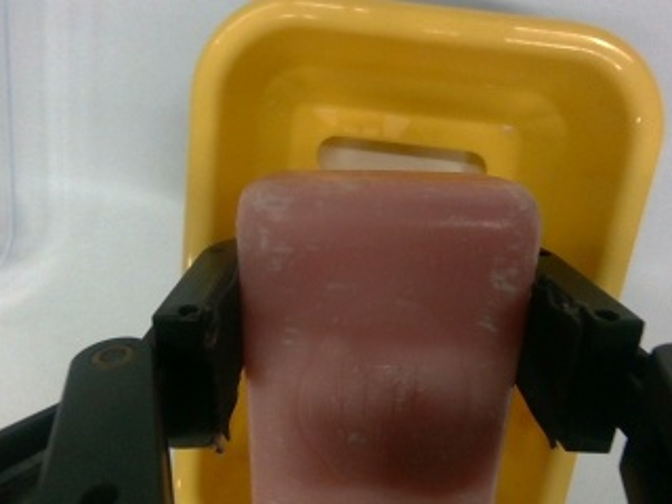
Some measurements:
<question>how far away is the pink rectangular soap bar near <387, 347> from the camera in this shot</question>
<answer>68 mm, roughly.</answer>
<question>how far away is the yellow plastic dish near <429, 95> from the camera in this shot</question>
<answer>106 mm, roughly.</answer>
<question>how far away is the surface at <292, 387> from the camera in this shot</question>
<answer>70 mm, roughly.</answer>
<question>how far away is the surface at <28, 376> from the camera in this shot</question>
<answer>142 mm, roughly.</answer>
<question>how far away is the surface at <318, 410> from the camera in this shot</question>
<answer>71 mm, roughly.</answer>
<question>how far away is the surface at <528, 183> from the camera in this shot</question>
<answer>113 mm, roughly.</answer>
